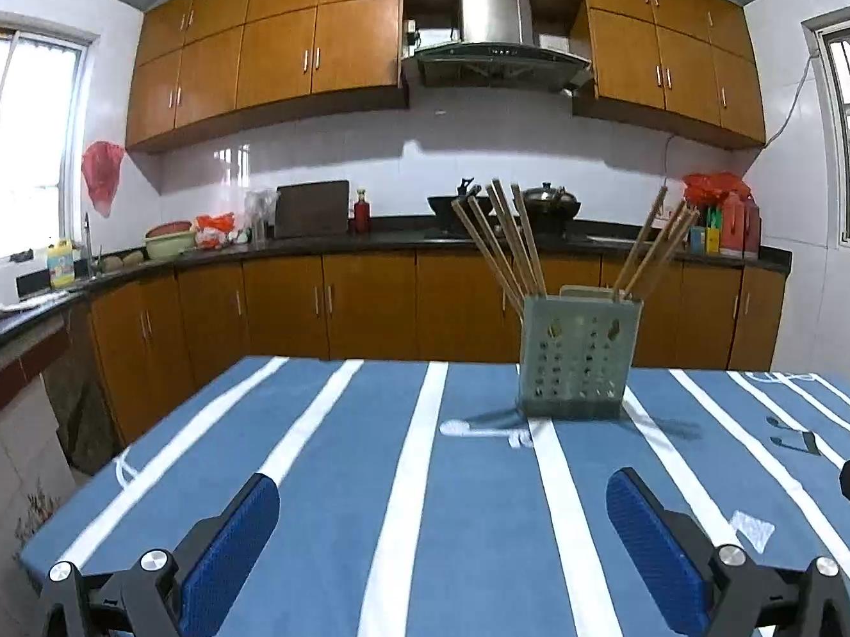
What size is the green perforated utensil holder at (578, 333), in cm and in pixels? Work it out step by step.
Real span: about 15.5 cm
Edges: (574, 418), (584, 286)
Span in pixels = sqrt((584 - 574)^2 + (418 - 286)^2) = 132 px
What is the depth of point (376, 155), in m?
1.863
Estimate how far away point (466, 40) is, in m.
1.391
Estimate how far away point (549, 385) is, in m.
0.433
